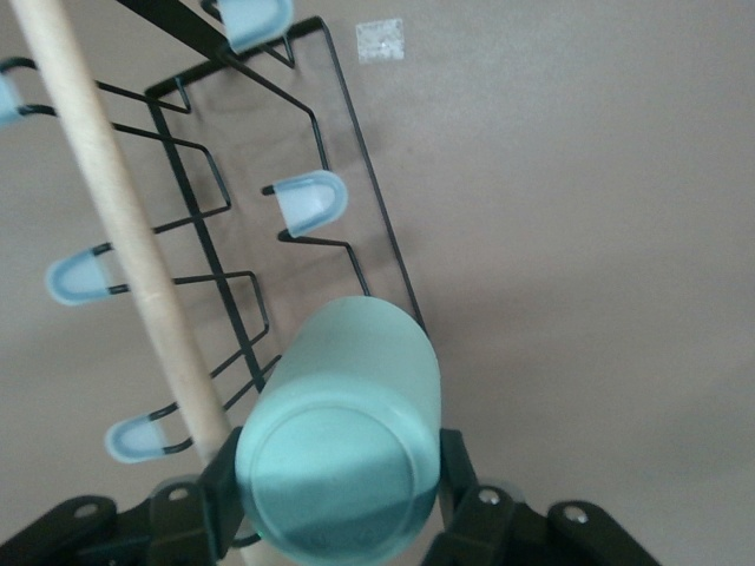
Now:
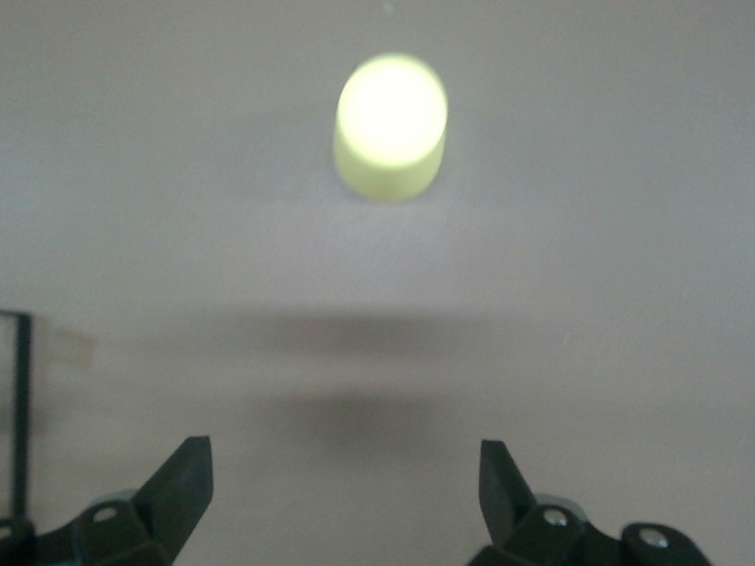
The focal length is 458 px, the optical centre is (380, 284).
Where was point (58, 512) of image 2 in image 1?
[427, 224]
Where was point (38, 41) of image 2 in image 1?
out of view
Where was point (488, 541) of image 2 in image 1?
on the gripper
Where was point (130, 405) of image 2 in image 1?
[462, 75]
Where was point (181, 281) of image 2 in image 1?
out of view
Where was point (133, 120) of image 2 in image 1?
out of view
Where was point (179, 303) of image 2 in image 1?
out of view
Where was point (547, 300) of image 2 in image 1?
out of view
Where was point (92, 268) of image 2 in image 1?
out of view
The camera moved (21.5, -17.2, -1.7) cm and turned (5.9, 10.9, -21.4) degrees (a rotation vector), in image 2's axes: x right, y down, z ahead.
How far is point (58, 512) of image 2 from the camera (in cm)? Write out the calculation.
Same point in image 1: (427, 224)
Lens distortion: small
With the camera's turn undone = (427, 224) rotated by (-5.9, -10.9, 21.4) degrees = (351, 276)
Parallax in x = 351 - 58 = 293 px
Pixels from centre = 351 - 380 = -29 px
Depth = (focal length * move right - pixels from centre * move ahead) / parallax = (458 * 21.5 - (-29) * (-1.7)) / 293 = (9847 - 49.3) / 293 = 9797.7 / 293 = 33.4 cm
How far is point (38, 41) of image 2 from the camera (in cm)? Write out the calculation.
Same point in image 1: out of view, so can't triangulate
Depth ≈ 30.8 cm
